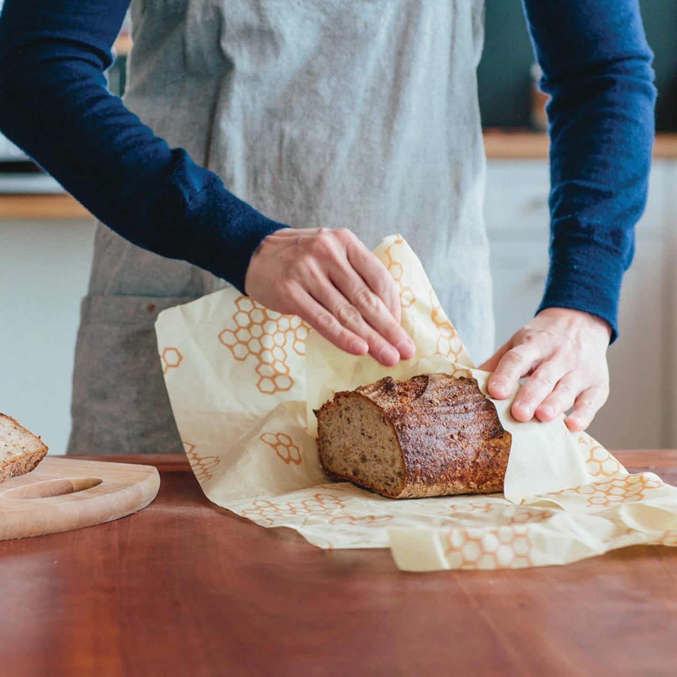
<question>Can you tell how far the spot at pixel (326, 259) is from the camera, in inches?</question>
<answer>46.0in or so.</answer>
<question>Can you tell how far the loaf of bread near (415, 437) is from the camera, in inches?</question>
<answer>45.0in or so.</answer>
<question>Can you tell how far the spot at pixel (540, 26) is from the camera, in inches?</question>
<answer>55.0in or so.</answer>
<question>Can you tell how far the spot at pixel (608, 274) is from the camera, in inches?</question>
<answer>51.1in or so.</answer>
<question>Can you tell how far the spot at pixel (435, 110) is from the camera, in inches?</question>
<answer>55.2in or so.</answer>
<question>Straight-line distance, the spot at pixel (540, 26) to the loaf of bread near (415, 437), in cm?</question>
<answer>roughly 53.2cm</answer>
